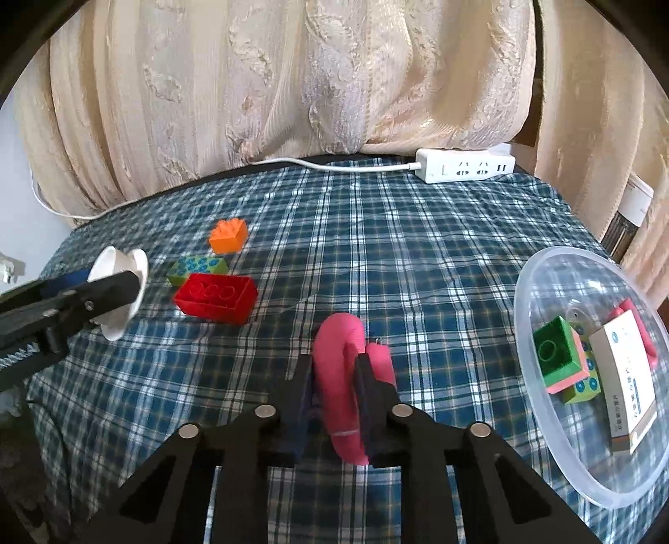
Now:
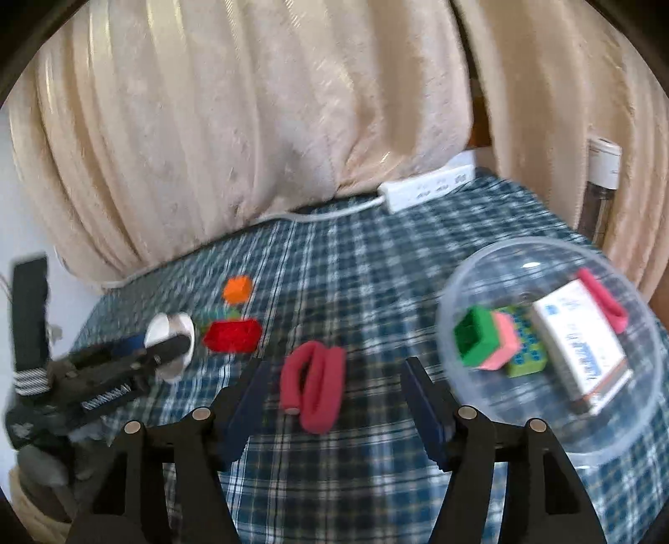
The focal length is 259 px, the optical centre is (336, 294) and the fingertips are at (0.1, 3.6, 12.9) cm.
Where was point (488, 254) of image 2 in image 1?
[550, 257]
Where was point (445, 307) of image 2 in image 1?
[520, 308]
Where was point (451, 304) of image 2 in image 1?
[526, 305]
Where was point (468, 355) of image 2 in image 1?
[551, 373]
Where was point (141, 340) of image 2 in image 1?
[83, 277]
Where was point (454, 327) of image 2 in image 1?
[532, 335]
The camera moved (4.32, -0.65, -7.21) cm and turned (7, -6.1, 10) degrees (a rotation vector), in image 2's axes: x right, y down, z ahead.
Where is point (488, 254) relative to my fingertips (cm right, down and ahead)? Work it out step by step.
Match in image 1: (550, 257)
Lens distortion: too large to triangulate
Estimated depth ≈ 21.6 cm
Right of the camera ≈ 14.7 cm
Down from the camera ≈ -3.8 cm
Offset = (right, down, depth) − fingertips = (14.7, -3.8, 21.6) − (0.1, 3.6, 12.9) = (14.6, -7.4, 8.7) cm
If I closed now, would that point be between the fingertips? no
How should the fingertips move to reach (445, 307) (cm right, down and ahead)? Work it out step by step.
Match in image 1: (520, 308)
Lens distortion: too large to triangulate
Estimated depth ≈ 18.8 cm
Right of the camera ≈ 8.5 cm
Down from the camera ≈ 1.1 cm
Offset = (right, down, depth) − fingertips = (8.5, 1.1, 18.8) − (0.1, 3.6, 12.9) = (8.4, -2.5, 5.9) cm
If I closed now, would that point be between the fingertips? no
